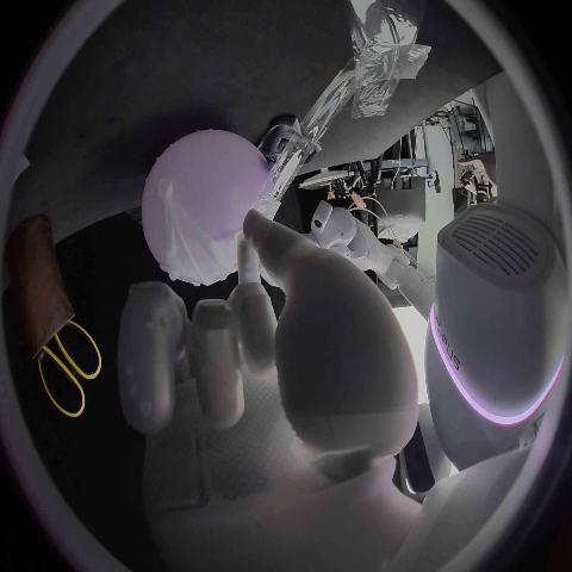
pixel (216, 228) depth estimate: 13.6 cm
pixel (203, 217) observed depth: 13.0 cm
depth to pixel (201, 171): 12.2 cm
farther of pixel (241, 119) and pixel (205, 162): Pixel (241, 119)
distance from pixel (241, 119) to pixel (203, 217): 12.4 cm
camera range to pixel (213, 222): 13.4 cm
